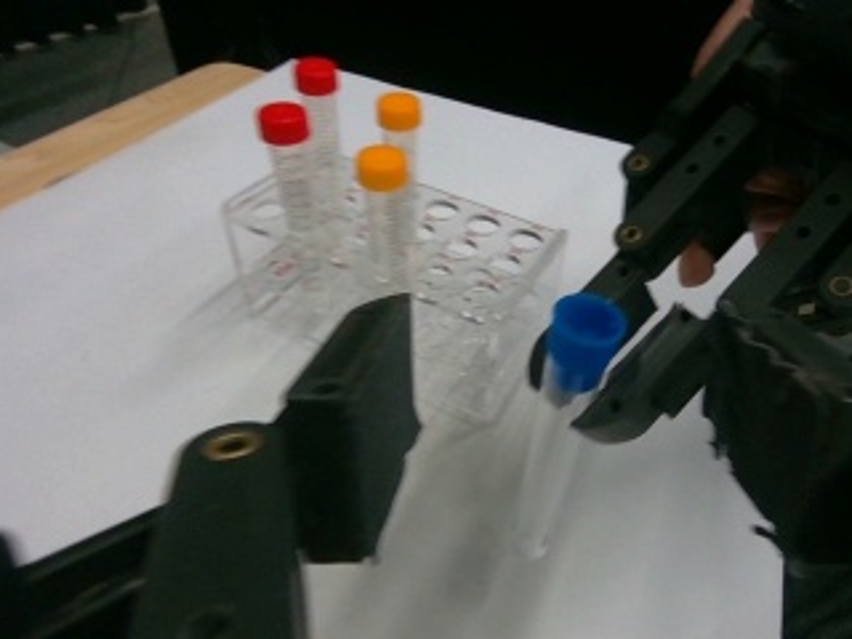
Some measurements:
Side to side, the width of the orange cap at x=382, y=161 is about 1.9 cm.
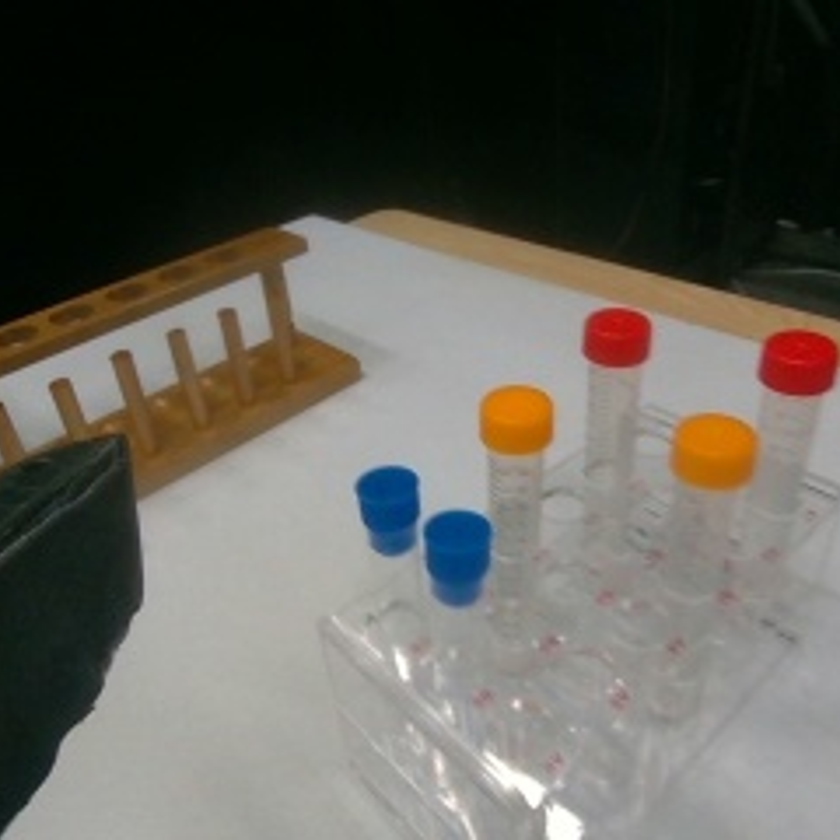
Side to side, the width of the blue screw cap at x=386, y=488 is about 1.4 cm.
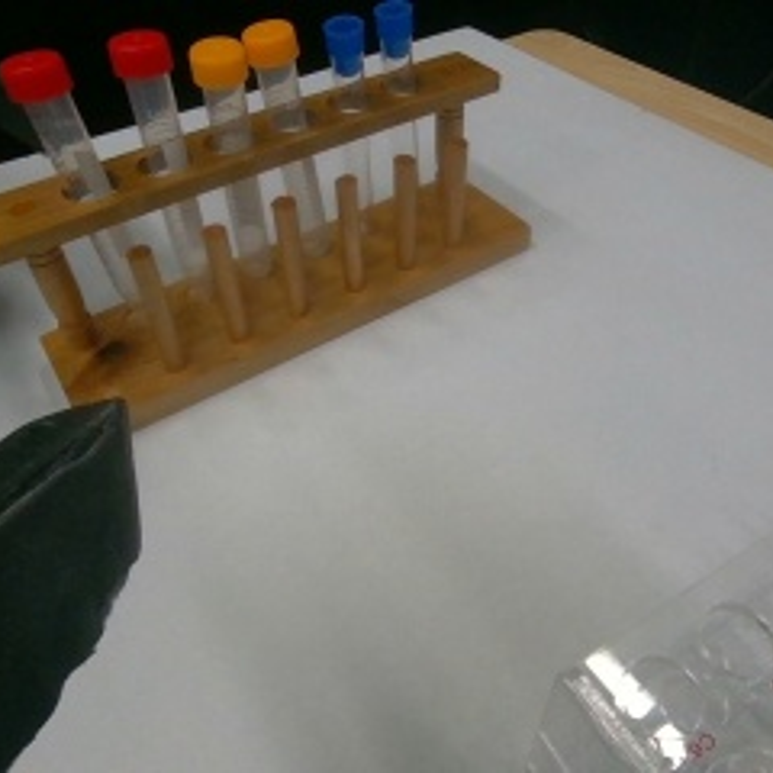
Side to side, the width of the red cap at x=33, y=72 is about 2.1 cm.
